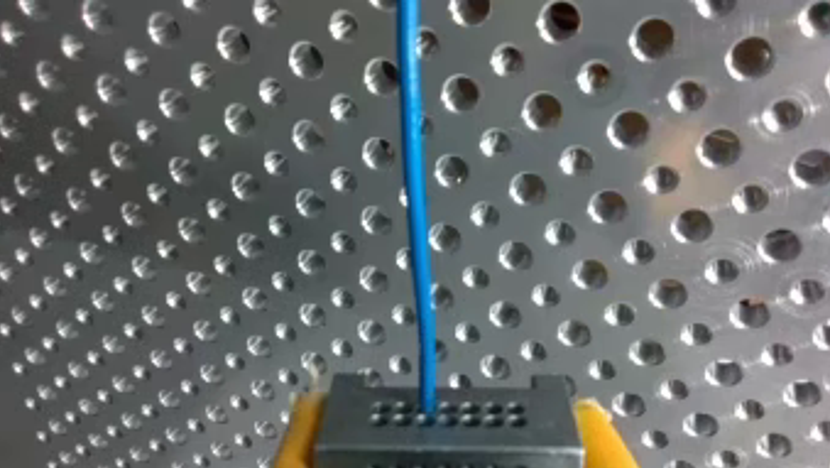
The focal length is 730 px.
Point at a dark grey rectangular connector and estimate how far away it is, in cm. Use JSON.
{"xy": [495, 447], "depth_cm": 11.1}
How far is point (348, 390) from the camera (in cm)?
12.4
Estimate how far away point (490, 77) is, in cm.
17.2
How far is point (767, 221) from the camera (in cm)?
17.1
